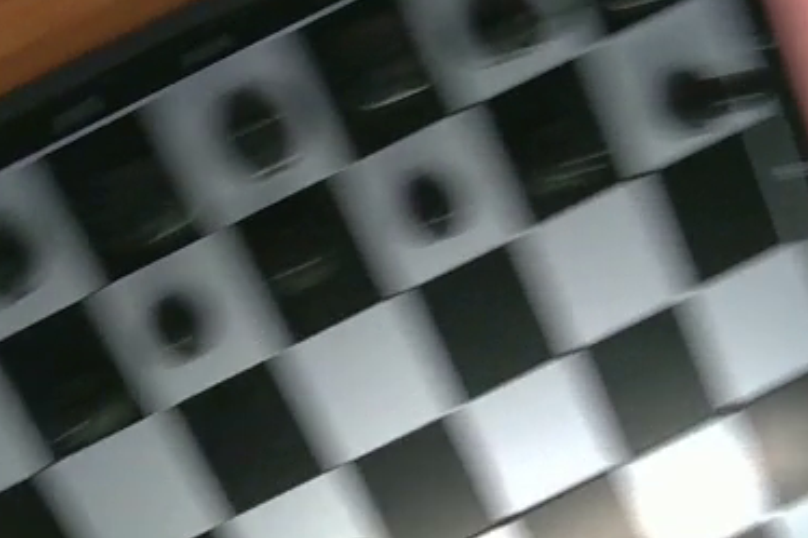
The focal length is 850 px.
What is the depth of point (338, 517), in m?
0.209
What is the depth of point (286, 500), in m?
0.207
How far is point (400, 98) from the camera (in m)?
0.190
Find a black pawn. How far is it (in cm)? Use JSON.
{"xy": [258, 130], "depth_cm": 18.9}
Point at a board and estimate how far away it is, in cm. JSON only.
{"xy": [435, 247], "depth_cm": 19.8}
